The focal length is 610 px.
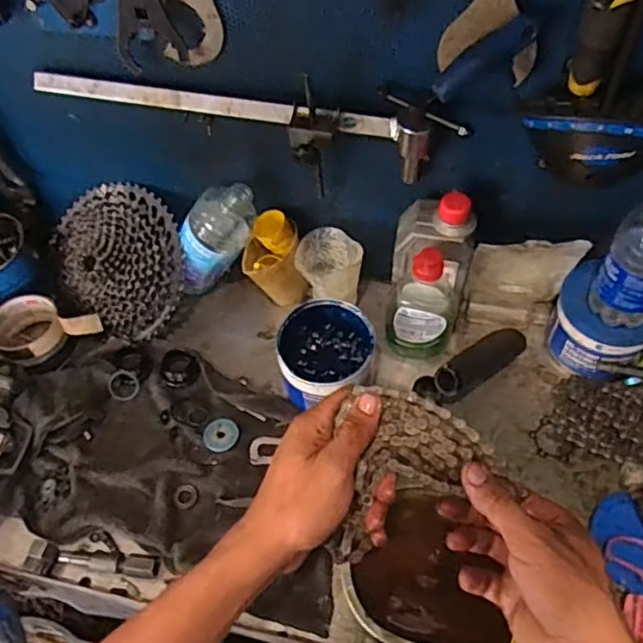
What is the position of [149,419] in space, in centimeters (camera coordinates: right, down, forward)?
(-19.3, 10.9, 68.8)

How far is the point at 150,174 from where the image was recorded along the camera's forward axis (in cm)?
71.7

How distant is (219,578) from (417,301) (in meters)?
0.357

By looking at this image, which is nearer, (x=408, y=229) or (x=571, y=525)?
(x=571, y=525)

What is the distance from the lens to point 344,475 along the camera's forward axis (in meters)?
0.396

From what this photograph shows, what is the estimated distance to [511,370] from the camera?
2.312 ft

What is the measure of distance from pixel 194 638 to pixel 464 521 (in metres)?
0.211

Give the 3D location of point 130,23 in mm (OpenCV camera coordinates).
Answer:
(-169, -263, 541)

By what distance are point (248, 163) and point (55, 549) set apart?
1.432 ft

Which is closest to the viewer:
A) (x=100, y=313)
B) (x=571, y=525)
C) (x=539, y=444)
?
(x=571, y=525)

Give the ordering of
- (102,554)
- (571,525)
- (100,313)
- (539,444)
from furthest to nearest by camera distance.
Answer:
(100,313) → (539,444) → (102,554) → (571,525)

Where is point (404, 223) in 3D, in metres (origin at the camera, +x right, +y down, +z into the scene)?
(0.087, -0.104, 0.646)

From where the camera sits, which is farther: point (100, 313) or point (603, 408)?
point (100, 313)

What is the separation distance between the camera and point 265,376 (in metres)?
0.717

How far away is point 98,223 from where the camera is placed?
728 mm

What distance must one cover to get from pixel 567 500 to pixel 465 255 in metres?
0.269

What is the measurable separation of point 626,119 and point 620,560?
388mm

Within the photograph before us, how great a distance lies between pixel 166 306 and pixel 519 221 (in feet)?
1.343

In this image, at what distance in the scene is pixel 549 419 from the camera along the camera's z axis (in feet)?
2.161

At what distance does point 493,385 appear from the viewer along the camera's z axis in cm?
69.4

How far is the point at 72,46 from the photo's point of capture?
581 millimetres

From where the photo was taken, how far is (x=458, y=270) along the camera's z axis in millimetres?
650

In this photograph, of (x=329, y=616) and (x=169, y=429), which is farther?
(x=169, y=429)
